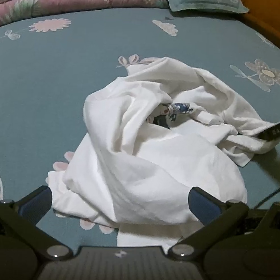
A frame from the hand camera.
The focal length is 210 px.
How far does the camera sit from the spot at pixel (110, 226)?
Looks like 23.0 cm.
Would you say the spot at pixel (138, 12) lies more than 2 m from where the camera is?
Nope
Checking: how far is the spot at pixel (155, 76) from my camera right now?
The spot at pixel (155, 76) sits about 28.9 cm away.
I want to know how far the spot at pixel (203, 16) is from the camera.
81.5 cm, roughly.
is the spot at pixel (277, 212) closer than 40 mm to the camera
Nope
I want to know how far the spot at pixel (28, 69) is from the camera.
The spot at pixel (28, 69) sits about 41.8 cm away.
